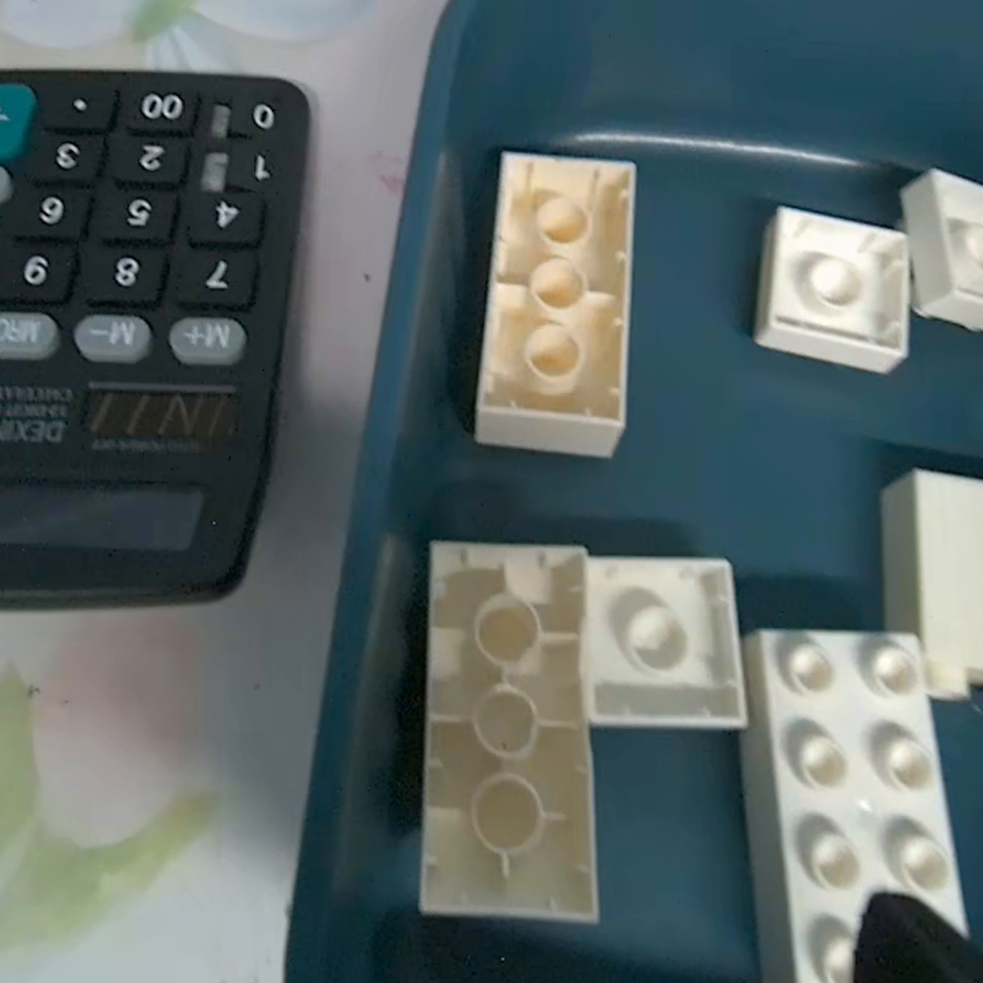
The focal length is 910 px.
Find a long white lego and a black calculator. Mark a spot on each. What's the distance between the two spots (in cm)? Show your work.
Long white lego: pixel (853, 794), depth ≈ 17.1 cm
Black calculator: pixel (37, 326), depth ≈ 20.6 cm
Gap in the image plane ≈ 18.7 cm
Depth gap = 20.6 - 17.1 = 3.5 cm
Straight-line distance = √(gap in the image plane² + depth gap²) = √(18.7² + 3.5²) = 19.0 cm
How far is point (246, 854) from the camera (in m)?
0.190
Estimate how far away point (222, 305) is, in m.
0.210
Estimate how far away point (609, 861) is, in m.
0.186
